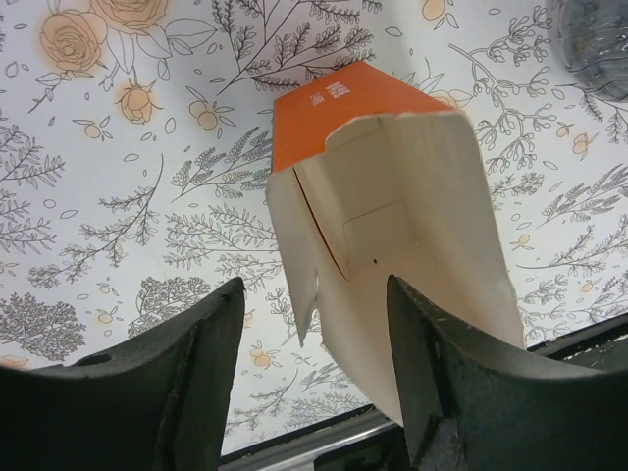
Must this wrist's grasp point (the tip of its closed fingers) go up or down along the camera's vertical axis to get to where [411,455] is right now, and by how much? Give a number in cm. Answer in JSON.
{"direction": "down", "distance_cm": 4.4}

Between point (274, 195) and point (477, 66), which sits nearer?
point (274, 195)

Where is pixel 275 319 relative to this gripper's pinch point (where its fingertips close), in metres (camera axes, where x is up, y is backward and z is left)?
(-0.044, -0.146, 0.032)

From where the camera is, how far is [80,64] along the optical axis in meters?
0.197

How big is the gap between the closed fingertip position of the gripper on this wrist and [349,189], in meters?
0.114

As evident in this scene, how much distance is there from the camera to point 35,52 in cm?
19.2

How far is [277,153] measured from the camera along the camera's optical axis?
0.122 meters

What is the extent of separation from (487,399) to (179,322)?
7.4cm

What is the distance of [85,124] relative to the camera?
211mm

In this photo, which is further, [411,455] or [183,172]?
[183,172]

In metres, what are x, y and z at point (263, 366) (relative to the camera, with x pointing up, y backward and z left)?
(-0.107, -0.317, 0.047)

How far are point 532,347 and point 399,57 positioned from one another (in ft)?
0.952

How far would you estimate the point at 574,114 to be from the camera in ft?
0.808

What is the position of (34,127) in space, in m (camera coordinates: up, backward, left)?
(0.060, -0.208, 0.156)

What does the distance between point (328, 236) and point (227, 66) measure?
11.9 centimetres

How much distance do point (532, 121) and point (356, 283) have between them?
155 mm

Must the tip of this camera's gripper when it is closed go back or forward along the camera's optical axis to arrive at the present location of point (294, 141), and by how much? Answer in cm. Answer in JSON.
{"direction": "back", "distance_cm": 2.4}

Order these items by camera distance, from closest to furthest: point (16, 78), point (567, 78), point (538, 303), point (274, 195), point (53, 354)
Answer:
1. point (274, 195)
2. point (16, 78)
3. point (567, 78)
4. point (53, 354)
5. point (538, 303)

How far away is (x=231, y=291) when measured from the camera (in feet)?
0.418

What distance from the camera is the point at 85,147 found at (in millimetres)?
217

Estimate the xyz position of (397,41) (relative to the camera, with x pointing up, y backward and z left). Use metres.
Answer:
(0.108, -0.212, -0.043)

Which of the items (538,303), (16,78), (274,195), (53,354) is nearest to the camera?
(274,195)

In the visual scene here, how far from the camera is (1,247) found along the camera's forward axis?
238 millimetres

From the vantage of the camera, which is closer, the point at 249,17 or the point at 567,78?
the point at 249,17

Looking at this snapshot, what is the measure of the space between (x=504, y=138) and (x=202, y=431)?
0.242 meters

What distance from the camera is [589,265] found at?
0.312m

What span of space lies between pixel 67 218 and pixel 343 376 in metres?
0.244
